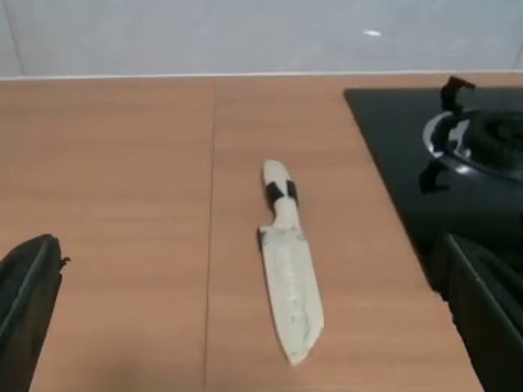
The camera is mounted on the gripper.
- Need to know the nearer one: the knife handle or the white knife. Reply in plain English.
- The nearer one is the white knife.
- Would a 2 cm slot accommodate the white knife widthwise?
- no
- How far is the knife handle located at 280,186 located from the white knife located at 291,275 in centimetres? Reply in plain English.
- approx 12.5 cm
